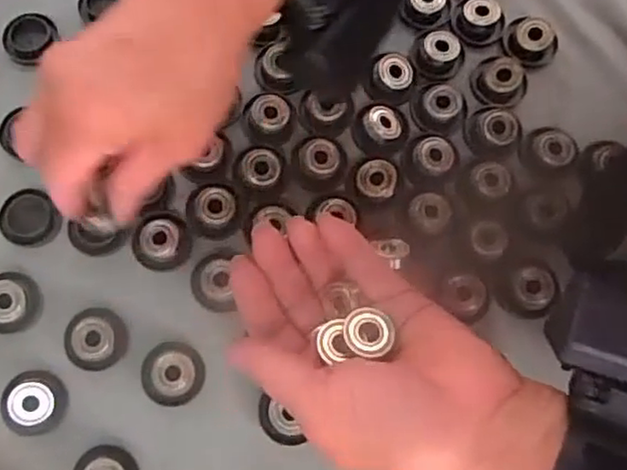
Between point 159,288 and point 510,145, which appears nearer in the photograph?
point 159,288

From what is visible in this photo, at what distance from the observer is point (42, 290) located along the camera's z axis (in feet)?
1.101

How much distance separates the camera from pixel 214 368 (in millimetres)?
331

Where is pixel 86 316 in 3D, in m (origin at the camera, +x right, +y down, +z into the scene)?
(-0.118, 0.043, 0.327)

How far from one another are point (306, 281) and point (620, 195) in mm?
156

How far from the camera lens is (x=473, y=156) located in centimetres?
37.9

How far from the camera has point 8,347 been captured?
32.3cm

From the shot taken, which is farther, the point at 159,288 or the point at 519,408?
the point at 159,288

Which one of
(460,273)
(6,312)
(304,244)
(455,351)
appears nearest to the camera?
(455,351)

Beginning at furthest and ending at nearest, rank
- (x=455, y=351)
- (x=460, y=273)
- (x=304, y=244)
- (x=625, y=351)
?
(x=460, y=273)
(x=304, y=244)
(x=455, y=351)
(x=625, y=351)

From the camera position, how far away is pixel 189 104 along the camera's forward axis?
10.18 inches

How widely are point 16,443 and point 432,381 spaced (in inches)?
8.12

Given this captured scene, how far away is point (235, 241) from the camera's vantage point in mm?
355

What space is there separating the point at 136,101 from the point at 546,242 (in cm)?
23.3

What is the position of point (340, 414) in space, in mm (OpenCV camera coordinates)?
(10, 65, 239)

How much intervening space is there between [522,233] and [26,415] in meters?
0.275

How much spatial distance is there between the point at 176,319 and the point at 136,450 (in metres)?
0.068

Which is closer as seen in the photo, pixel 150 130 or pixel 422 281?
pixel 150 130

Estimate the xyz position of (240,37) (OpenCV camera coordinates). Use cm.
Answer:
(-2.9, -7.9, 25.6)

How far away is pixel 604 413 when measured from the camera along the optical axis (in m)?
0.235

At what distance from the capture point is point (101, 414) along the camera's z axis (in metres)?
0.321

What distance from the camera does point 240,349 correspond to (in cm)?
26.8

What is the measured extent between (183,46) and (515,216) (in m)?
0.208
